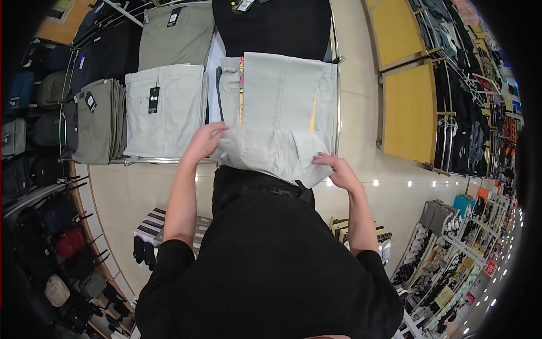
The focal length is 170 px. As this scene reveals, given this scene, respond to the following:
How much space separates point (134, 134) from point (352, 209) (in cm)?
82.2

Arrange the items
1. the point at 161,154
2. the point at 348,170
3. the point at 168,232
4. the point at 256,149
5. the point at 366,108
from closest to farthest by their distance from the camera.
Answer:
the point at 168,232, the point at 348,170, the point at 256,149, the point at 161,154, the point at 366,108

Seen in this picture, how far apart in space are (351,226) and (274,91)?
17.31 inches

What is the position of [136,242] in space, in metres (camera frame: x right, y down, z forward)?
(-0.970, 0.550, 0.973)

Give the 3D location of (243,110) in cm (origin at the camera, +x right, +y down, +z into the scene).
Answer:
(-6.4, -18.6, 51.8)

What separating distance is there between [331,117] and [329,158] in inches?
7.34

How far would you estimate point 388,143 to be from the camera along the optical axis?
3.606 feet

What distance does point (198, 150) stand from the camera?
0.380 metres

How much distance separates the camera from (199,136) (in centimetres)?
39.0

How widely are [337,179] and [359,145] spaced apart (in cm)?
110.7

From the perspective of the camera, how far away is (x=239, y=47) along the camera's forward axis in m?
0.402

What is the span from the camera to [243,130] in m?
0.526

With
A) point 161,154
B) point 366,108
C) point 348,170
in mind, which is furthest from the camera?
point 366,108

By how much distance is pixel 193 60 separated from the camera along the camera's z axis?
51.7 centimetres

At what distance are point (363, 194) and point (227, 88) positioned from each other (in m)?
0.494

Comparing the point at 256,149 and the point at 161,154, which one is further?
the point at 161,154

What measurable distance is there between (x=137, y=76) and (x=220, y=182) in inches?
21.88

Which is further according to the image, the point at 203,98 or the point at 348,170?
the point at 203,98

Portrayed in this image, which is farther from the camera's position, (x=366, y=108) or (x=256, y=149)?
(x=366, y=108)

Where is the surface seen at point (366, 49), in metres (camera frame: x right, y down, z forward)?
(0.943, -1.100, 1.082)

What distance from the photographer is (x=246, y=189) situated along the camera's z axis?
39.7 cm

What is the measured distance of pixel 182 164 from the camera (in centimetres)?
37.0

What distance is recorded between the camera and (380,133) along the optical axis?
122.6 centimetres
